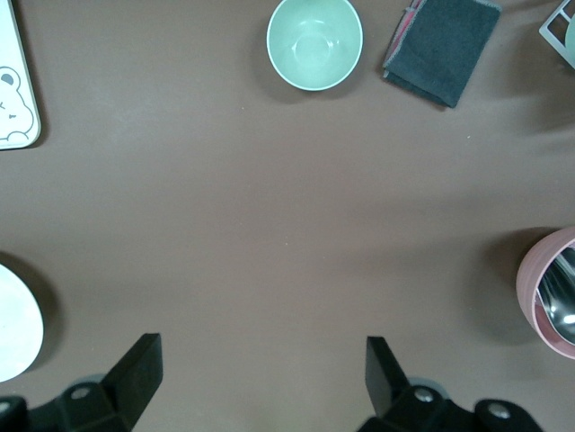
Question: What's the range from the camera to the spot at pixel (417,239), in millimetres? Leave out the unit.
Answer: 538

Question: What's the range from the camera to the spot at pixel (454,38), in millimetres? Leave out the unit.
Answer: 467

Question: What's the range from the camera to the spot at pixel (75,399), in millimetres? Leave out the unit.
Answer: 102

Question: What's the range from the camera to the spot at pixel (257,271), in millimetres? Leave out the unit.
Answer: 550

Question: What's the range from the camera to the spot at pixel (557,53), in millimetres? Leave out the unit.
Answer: 484

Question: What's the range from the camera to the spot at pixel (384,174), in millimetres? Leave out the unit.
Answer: 518

